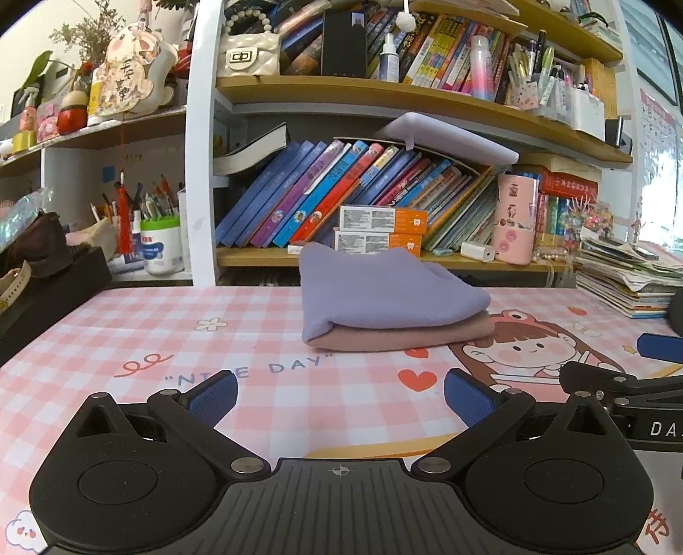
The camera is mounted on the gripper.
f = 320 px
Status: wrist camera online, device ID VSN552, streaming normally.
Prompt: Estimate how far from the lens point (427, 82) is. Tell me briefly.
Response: About 48.0 centimeters.

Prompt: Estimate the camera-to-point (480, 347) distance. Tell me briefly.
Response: It's about 31.9 centimeters away.

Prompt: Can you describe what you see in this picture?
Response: A black gripper reaches over a desk with a pink checked cartoon cover, where folded purple and brownish-pink cloths lie in front of shelves crowded with books, stationery and ornaments.

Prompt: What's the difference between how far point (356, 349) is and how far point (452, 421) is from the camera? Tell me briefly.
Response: Estimated 8.9 centimeters.

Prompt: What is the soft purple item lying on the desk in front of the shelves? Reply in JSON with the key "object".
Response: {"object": "folded cloth"}

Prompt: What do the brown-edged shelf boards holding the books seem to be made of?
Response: Wood

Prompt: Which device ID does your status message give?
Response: The device ID is VSN552.

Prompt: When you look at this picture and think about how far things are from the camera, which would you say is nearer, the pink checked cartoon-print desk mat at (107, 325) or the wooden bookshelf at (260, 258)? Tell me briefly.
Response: The pink checked cartoon-print desk mat is in front.

